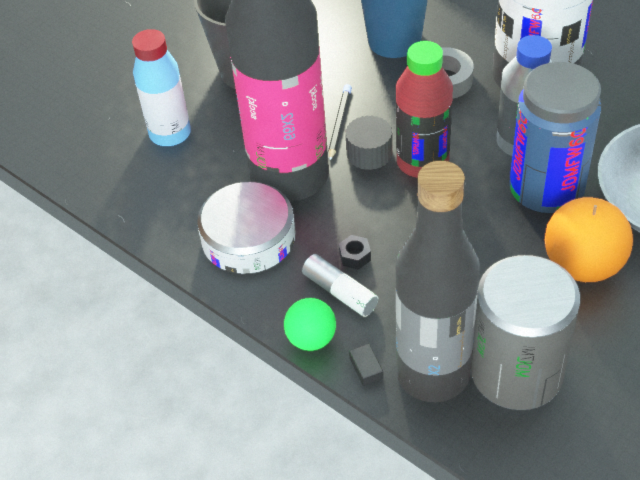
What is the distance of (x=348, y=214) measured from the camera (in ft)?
3.242

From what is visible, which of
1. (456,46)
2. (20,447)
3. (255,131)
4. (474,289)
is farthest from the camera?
(20,447)

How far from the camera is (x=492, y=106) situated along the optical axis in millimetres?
1067

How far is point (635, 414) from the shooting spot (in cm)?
84.0

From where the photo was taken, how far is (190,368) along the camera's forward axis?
5.929 feet

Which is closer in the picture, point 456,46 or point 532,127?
point 532,127

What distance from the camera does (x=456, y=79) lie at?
106.7 cm

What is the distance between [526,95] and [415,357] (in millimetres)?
244

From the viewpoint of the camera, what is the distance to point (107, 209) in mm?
1010

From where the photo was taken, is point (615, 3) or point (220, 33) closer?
point (220, 33)

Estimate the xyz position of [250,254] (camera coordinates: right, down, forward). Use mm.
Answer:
(-60, 12, 926)

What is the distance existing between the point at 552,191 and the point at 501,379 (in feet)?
0.677

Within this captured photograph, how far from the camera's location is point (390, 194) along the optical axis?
39.40 inches

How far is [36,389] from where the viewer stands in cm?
179.8

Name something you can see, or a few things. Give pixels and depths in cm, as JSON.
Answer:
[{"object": "jar", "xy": [554, 135], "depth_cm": 89.3}, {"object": "can", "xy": [523, 331], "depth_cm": 76.6}]

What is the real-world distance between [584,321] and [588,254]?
60 mm

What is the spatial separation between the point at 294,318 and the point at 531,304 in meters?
0.197

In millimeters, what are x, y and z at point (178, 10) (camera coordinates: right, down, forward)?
(-157, -254, 1193)
